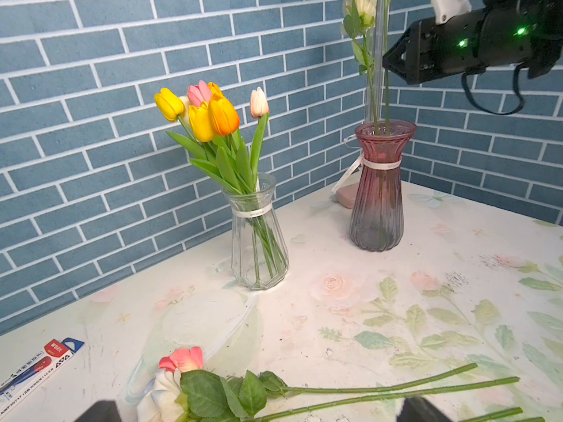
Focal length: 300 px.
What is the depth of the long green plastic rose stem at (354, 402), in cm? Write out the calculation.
True span ~ 32.3 cm
Edge pixels: (256, 418), (517, 377)
Span in the image = sqrt((517 - 256)**2 + (418 - 377)**2) = 264 px
Distance from the camera = focal length * true span / span in the image = 300 * 32.3 / 264 = 36.7 cm
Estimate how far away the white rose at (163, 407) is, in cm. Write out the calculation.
True span ~ 4.8 cm
Edge pixels: (137, 407), (182, 407)
Span in the image = 182 - 137 = 45 px
Distance from the camera = focal length * true span / span in the image = 300 * 4.8 / 45 = 32.0 cm
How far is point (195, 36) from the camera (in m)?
0.569
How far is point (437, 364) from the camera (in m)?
0.388
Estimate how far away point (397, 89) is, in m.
0.806
